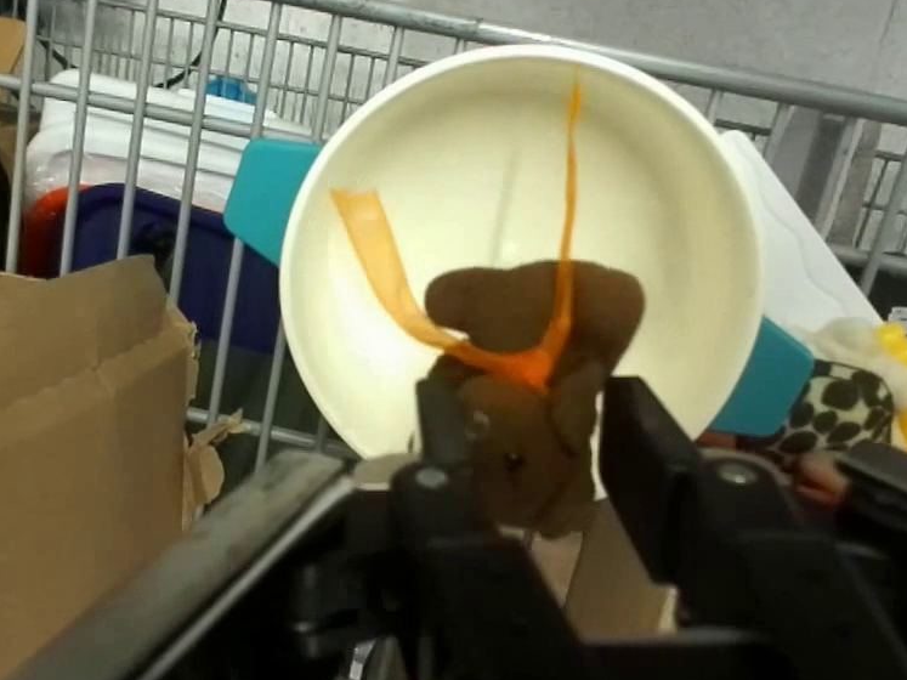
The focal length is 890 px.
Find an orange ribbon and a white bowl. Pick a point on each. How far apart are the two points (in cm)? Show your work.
Orange ribbon: pixel (356, 210), depth ≈ 25.0 cm
White bowl: pixel (448, 143), depth ≈ 25.4 cm
Offset in the image plane ≈ 3.3 cm
Depth offset = 25.4 - 25.0 = 0.4 cm
Total distance = sqrt(offset in the image plane^2 + depth offset^2) = sqrt(3.3^2 + 0.4^2) = 3.3 cm
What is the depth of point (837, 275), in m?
0.274
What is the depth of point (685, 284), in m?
0.248
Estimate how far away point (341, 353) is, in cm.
26.1
